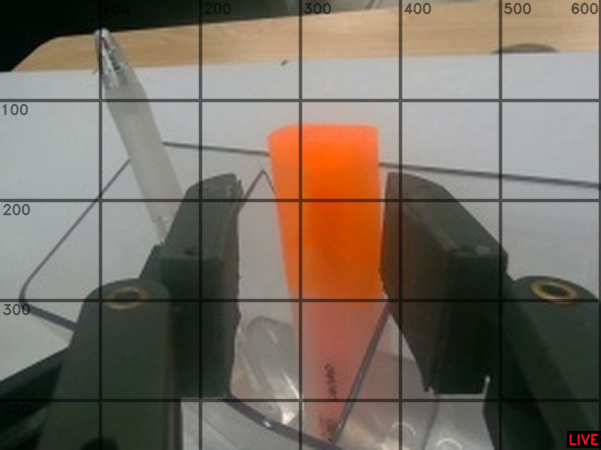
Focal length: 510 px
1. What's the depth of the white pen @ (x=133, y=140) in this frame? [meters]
approx. 0.139 m
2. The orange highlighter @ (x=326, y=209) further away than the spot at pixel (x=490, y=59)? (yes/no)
no
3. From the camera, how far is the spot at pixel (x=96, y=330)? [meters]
approx. 0.065 m
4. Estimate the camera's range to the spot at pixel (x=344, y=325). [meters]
approx. 0.118 m
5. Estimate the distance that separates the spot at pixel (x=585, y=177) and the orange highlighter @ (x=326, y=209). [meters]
approx. 0.169 m
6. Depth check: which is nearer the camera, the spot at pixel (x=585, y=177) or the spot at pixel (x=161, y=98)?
the spot at pixel (x=585, y=177)
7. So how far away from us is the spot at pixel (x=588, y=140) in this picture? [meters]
approx. 0.240 m
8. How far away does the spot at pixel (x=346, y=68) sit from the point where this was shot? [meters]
approx. 0.336 m
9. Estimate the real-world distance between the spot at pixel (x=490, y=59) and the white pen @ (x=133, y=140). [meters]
approx. 0.238 m
